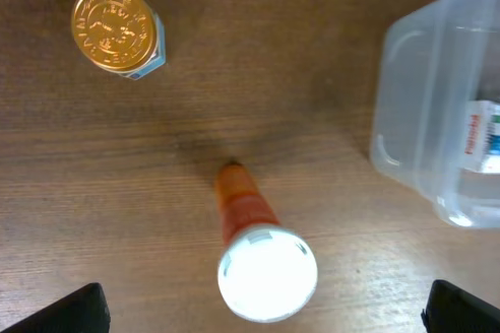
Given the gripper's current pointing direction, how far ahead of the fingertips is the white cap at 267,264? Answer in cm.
1.6

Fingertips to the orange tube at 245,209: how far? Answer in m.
0.053

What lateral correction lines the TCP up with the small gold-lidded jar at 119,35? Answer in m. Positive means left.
0.074

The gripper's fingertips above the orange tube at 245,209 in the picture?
no

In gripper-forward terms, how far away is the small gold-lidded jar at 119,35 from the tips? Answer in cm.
10.8

